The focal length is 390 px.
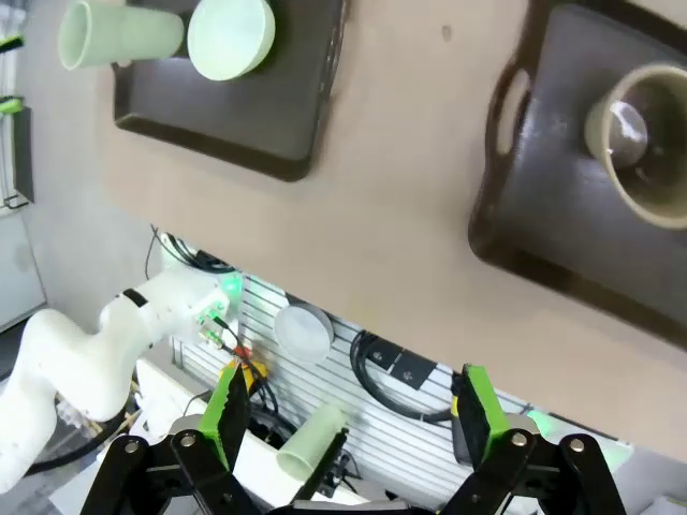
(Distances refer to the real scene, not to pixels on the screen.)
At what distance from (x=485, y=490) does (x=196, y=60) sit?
0.470 meters

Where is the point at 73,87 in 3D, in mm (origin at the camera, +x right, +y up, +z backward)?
(-1820, 1197, -1965)

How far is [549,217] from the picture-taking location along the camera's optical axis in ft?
1.122

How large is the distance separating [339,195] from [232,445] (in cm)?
35.5

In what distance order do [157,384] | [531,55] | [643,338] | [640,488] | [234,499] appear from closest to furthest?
[234,499] → [531,55] → [643,338] → [157,384] → [640,488]

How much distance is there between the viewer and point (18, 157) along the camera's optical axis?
271.5cm

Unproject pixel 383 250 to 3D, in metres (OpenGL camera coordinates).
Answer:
(0.044, 0.018, -0.440)

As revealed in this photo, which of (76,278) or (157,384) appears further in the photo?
(76,278)

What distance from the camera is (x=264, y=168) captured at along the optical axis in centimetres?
44.0

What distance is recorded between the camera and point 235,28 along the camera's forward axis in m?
0.364

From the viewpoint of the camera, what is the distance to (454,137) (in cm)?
35.9

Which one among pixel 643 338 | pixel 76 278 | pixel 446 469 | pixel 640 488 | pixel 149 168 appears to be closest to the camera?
pixel 643 338

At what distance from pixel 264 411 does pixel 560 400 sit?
25.27 inches

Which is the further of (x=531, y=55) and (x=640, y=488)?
(x=640, y=488)

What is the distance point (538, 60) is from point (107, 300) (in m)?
3.078

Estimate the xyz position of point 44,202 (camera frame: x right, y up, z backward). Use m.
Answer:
(-2.637, 0.560, -2.673)

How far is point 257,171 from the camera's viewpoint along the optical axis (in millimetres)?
442

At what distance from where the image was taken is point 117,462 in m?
0.081

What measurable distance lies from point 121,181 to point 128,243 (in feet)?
5.929

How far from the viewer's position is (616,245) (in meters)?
0.317

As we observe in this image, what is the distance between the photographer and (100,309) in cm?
273.2

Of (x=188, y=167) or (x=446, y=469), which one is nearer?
(x=188, y=167)

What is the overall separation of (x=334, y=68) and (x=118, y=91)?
38.5 cm
